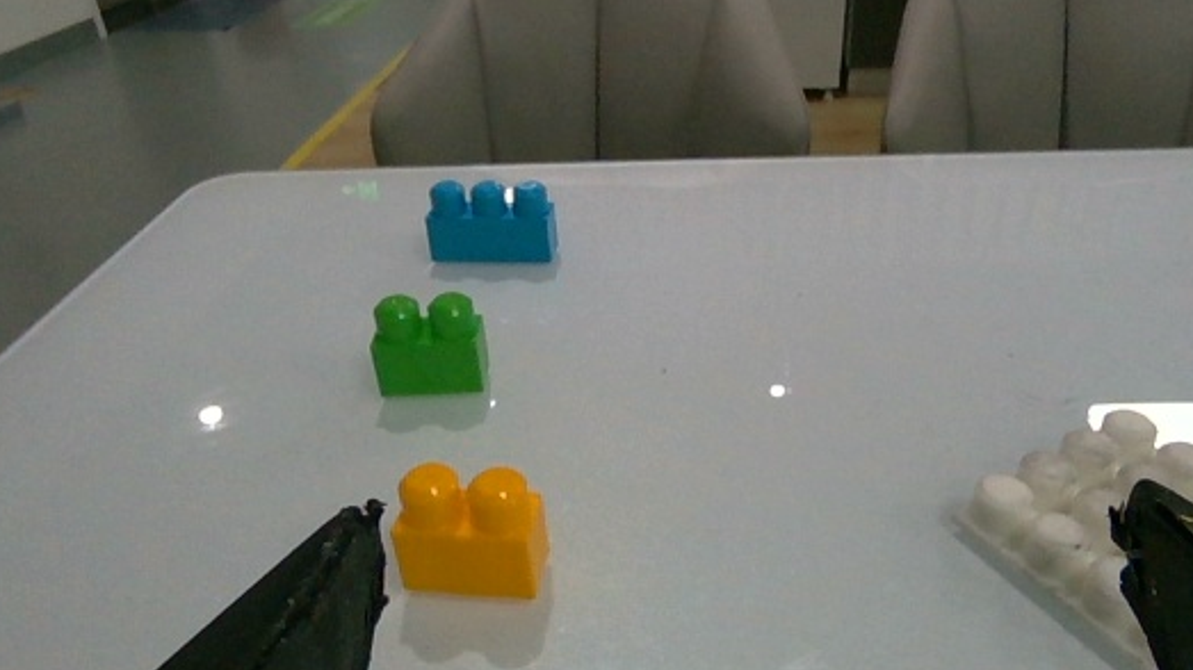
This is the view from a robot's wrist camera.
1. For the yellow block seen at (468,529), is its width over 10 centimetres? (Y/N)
N
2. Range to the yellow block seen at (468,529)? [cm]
39.8
